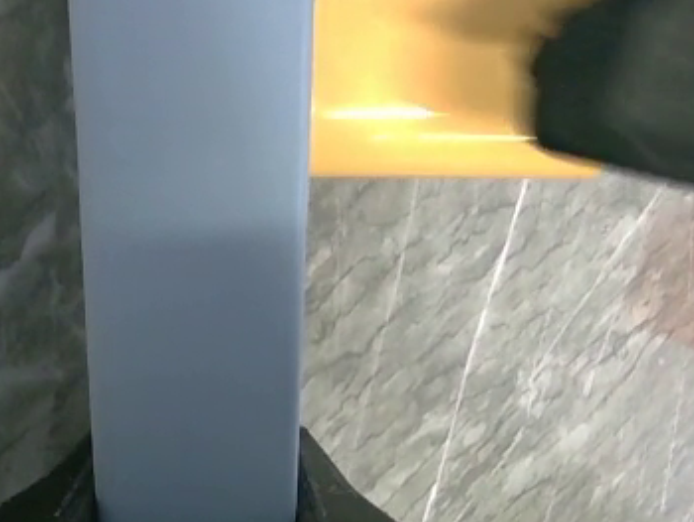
1. Depth check: which is nearer the camera, point (292, 453) or point (474, 395)?
point (292, 453)
2. What's the 3D distance point (292, 453) to point (403, 153) in m? Digits only.
0.047
3. Which of point (403, 153) and point (161, 378) is at the greater distance from the camera?
point (403, 153)
4. Compute the depth difference, point (379, 344) minus point (407, 54). In m, please. Digits only.
0.082
5. What depth does the camera see point (649, 519) at in m? Digits only.
0.365
6. How long would a straight line from point (379, 344) to point (474, 395) be in m? Digits only.
0.050
7. Based on this photo, what's the distance between point (161, 378) and point (649, 519) in m? Digits only.
0.334
